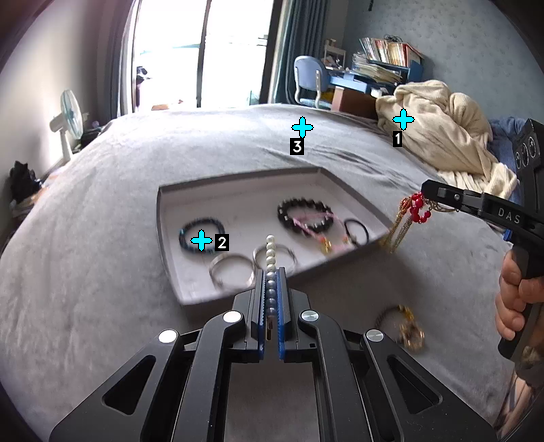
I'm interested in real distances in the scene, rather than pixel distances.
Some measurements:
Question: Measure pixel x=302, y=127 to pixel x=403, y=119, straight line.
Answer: 63.8 centimeters

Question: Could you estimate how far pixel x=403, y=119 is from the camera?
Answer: 86.7 centimeters

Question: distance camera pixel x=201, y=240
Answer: 24.2 centimeters

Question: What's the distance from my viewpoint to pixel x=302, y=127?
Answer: 74.4 centimeters

